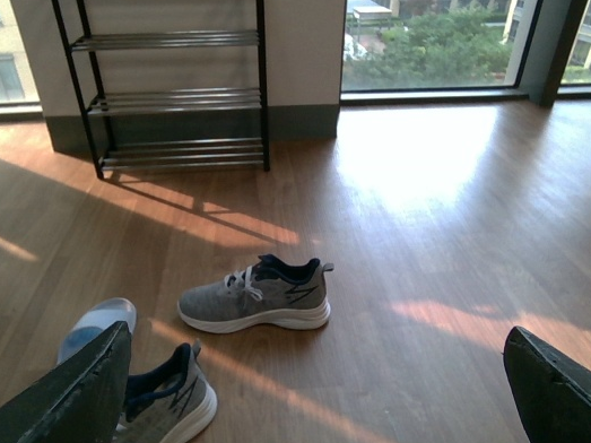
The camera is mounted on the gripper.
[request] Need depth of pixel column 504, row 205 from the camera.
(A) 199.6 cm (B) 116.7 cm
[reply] (B) 116.7 cm
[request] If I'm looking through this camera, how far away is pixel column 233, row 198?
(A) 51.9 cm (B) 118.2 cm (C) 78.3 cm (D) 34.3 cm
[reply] (B) 118.2 cm
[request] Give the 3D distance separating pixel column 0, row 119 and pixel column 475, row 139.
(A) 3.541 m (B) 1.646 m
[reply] (B) 1.646 m
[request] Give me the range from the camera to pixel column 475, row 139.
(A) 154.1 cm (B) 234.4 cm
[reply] (A) 154.1 cm
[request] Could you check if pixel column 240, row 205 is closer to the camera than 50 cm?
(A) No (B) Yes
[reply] (A) No
